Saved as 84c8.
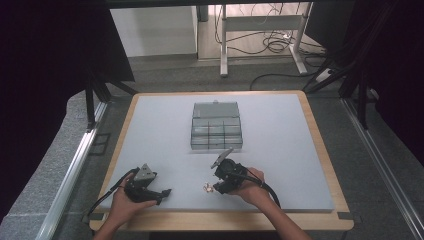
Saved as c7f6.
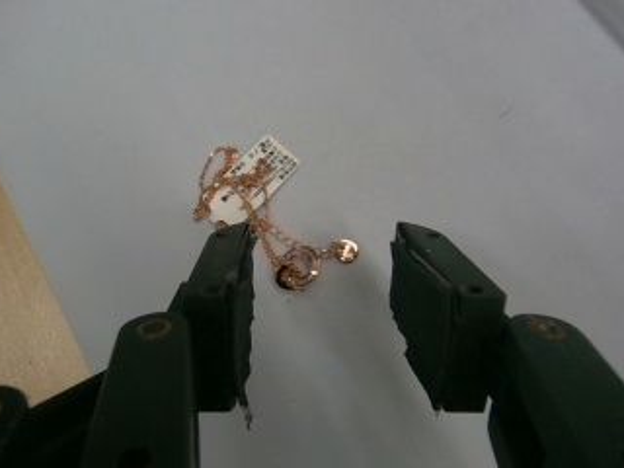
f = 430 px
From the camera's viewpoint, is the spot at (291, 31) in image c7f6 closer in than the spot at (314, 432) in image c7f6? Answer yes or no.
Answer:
No
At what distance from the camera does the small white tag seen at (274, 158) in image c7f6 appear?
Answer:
Approximately 13.5 cm
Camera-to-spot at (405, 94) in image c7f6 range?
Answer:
Approximately 14.0 cm
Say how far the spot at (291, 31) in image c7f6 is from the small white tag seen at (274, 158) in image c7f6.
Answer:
Approximately 4.6 cm
